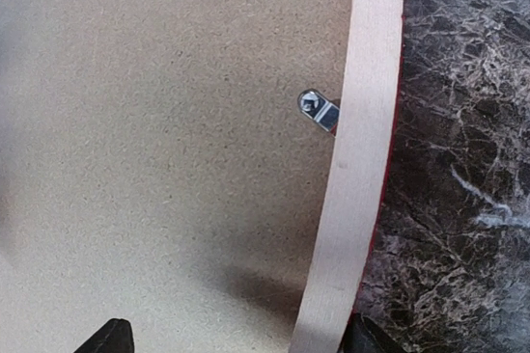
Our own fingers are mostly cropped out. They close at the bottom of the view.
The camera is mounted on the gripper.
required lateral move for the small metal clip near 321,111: right
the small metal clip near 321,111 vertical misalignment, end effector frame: 60 millimetres up
